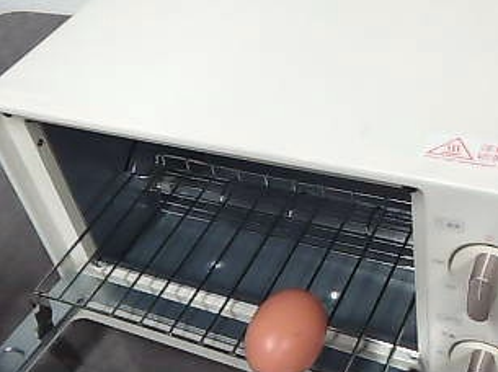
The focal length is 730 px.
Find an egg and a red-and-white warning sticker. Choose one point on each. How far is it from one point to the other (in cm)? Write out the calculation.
Egg: at (289, 323), depth ≈ 43.2 cm
Red-and-white warning sticker: at (464, 149), depth ≈ 34.6 cm
Gap across the image ≈ 12.2 cm
Depth gap = 43.2 - 34.6 = 8.6 cm
Total distance = sqrt(gap across the image^2 + depth gap^2) = sqrt(12.2^2 + 8.6^2) = 14.9 cm
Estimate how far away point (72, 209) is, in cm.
53.3
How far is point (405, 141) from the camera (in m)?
0.359
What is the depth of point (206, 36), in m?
0.470
